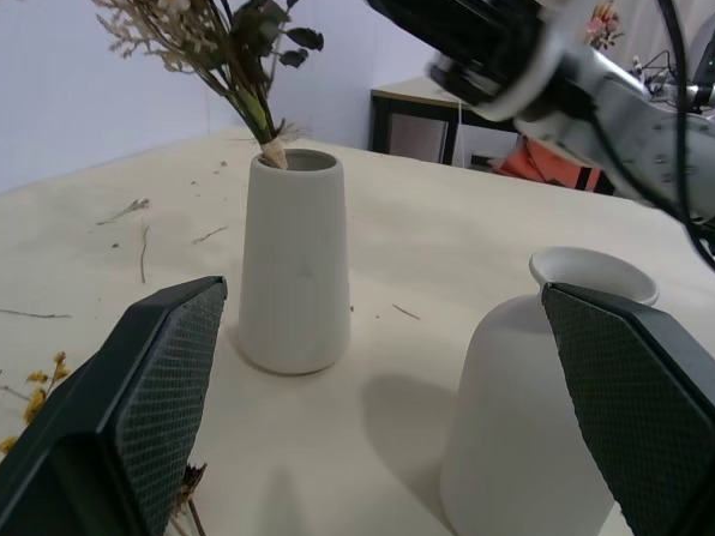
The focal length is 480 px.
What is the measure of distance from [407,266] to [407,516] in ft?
0.805

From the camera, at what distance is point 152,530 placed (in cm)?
6.6

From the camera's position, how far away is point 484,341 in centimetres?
18.5

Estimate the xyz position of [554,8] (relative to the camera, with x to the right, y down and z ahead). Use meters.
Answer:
(0.097, -0.128, 0.228)

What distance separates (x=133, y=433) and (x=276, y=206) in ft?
0.648

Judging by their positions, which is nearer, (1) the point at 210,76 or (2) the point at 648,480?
(2) the point at 648,480

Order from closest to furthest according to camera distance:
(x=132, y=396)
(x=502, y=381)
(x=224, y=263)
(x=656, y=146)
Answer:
(x=132, y=396)
(x=502, y=381)
(x=656, y=146)
(x=224, y=263)

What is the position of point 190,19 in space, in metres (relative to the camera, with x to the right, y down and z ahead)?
(-0.071, -0.106, 0.196)

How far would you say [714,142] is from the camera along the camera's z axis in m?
0.255

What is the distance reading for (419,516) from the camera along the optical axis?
21.7 cm

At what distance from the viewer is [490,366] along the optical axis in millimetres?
177

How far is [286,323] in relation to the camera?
0.278 m

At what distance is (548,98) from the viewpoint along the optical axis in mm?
256

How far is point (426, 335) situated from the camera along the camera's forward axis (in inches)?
13.35

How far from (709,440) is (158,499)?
7.4cm

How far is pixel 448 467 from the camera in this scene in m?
0.215

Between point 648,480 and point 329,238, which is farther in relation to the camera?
point 329,238

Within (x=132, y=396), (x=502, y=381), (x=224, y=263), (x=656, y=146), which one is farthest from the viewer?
(x=224, y=263)

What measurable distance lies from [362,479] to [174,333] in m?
0.187

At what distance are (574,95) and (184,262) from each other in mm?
331

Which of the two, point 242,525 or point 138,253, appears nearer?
point 242,525

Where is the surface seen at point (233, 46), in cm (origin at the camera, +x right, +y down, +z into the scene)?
(-5.6, -10.1, 21.1)

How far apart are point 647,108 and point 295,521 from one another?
0.281 metres
